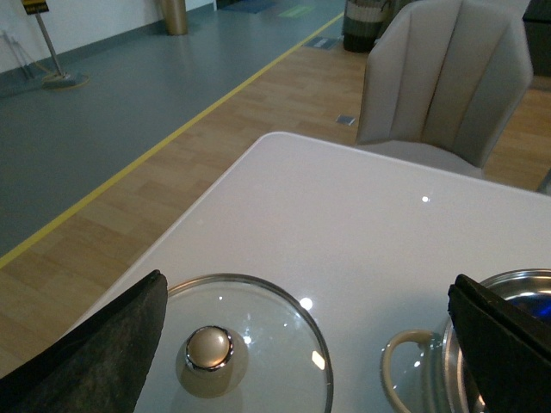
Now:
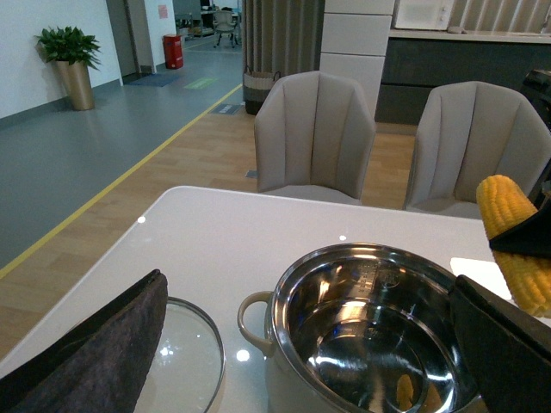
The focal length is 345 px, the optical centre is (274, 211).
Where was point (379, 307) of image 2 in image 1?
out of view
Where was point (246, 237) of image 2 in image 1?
[358, 208]
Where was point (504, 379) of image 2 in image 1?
on the gripper
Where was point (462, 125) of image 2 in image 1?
out of view
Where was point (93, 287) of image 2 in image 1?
[176, 246]
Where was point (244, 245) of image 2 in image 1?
[355, 219]
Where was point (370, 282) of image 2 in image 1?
out of view
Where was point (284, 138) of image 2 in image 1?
[399, 82]
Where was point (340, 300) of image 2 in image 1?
hidden
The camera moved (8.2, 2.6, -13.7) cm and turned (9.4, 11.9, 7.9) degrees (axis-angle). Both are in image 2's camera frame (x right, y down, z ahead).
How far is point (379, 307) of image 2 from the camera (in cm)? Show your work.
In image 1: out of view, so can't triangulate
Depth ~ 45.2 cm
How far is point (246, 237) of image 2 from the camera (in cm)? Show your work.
In image 1: (358, 208)
Lens distortion: small
Without the rotation = (358, 208) rotated by (-9.4, -11.9, -7.9) degrees = (288, 258)
Parallax in x = 288 - 246 = 42 px
Pixels from centre = 288 - 274 = 14 px
Depth = (focal length * move right - pixels from centre * move ahead) / parallax = (345 * 8.2 - 14 * (-13.7)) / 42 = (2829 - (-191.8)) / 42 = 3020.8 / 42 = 71.9 cm
